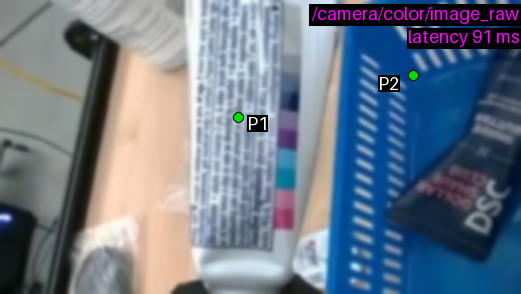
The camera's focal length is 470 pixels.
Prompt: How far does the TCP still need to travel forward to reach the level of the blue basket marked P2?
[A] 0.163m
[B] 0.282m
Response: [A]

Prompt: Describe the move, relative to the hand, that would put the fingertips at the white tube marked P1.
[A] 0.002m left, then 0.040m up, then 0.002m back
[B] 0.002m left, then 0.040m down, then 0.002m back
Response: [A]

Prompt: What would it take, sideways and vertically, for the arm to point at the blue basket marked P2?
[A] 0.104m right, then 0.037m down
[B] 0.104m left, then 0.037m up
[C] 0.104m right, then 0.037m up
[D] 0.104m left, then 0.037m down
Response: [C]

